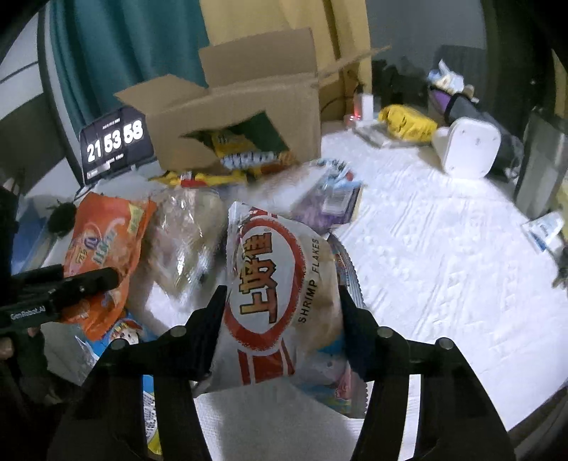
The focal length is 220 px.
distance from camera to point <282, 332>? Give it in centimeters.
8.2 cm.
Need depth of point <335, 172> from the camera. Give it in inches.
Approximately 9.7 in.
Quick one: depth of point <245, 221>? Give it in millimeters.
Roughly 107 mm from the viewpoint.
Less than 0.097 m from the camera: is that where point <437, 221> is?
nope
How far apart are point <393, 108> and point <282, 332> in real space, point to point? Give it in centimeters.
My estimate is 38.7 cm.
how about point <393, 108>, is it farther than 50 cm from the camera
nope
